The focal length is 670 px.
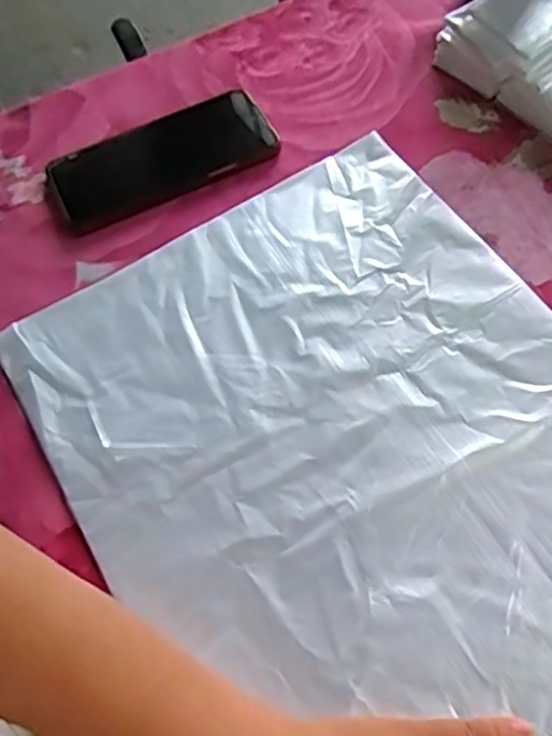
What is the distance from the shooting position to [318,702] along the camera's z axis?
1.044ft

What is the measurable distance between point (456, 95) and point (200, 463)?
0.34 meters

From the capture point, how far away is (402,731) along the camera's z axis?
287 mm

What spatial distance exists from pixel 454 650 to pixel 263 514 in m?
0.12

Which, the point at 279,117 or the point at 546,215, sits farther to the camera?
the point at 279,117

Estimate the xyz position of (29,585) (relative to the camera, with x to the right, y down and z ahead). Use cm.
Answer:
(-10.2, 9.1, 28.6)

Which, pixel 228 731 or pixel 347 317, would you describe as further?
pixel 347 317

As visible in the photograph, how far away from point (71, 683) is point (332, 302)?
264mm

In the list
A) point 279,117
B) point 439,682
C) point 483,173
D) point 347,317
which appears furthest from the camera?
point 279,117

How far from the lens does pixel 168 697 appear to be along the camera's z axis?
27.3 centimetres

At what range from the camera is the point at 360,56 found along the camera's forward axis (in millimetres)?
555

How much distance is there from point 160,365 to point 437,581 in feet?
0.70

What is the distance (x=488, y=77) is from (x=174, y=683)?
459 mm

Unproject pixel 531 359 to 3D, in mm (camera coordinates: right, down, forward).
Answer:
(155, -5, 398)

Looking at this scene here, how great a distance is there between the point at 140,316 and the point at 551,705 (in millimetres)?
330

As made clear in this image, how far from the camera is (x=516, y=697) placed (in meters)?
0.31

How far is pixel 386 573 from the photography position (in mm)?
346

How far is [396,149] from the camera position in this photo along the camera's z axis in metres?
0.50

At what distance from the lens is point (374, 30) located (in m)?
0.57

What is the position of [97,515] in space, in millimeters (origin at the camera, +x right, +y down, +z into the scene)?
(-100, 84, 387)

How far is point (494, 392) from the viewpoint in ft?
1.28

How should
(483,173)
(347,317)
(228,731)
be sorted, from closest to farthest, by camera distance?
1. (228,731)
2. (347,317)
3. (483,173)

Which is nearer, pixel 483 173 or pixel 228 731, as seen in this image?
pixel 228 731
